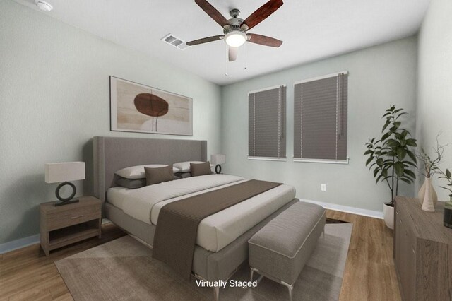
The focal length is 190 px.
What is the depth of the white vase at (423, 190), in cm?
154.5
